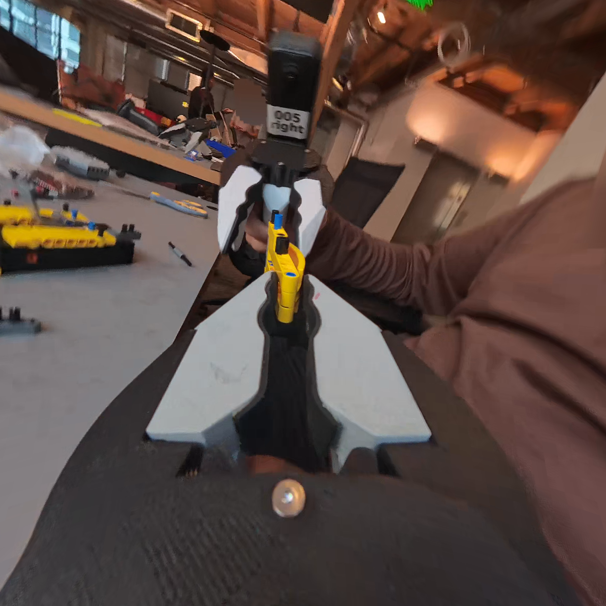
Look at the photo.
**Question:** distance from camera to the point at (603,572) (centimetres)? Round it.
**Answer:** 14 cm

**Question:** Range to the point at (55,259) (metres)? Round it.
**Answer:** 0.23 m

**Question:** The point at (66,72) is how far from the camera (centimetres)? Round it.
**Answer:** 281 cm

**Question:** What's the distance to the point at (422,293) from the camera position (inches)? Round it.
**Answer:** 18 in

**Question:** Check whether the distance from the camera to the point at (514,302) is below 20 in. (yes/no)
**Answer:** yes

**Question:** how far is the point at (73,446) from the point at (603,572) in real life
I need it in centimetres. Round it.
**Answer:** 26 cm

